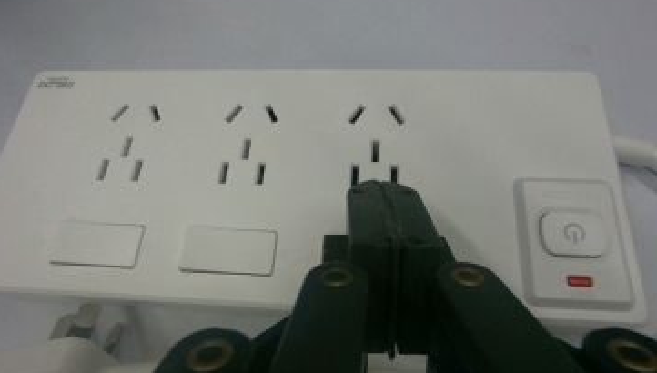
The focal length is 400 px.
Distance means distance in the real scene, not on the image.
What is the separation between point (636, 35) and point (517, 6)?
5.1 centimetres

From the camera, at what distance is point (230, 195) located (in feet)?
0.427

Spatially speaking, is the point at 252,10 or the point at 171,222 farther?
the point at 252,10

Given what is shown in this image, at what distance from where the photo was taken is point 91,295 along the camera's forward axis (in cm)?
12.4

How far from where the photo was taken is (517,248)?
0.112m

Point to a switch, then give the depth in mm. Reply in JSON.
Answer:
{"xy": [572, 230], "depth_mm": 110}

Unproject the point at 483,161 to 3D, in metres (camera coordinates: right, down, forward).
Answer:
(0.049, -0.008, 0.124)

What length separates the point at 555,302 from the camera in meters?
0.105

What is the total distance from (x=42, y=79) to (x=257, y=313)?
0.418 feet

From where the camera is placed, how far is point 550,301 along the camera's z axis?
0.344ft

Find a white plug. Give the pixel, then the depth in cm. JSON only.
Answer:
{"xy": [42, 362], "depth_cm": 10.8}

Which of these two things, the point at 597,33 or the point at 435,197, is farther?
the point at 597,33

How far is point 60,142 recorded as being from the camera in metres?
0.147

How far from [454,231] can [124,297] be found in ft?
0.334

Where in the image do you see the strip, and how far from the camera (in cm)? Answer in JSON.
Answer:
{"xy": [297, 182], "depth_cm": 12.9}

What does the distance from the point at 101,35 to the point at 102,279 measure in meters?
0.136

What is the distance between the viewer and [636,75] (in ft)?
0.517

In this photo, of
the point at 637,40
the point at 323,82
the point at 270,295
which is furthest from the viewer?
the point at 637,40

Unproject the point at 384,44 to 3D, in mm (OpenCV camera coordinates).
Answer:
(26, -64, 178)

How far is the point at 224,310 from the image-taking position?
0.122 m
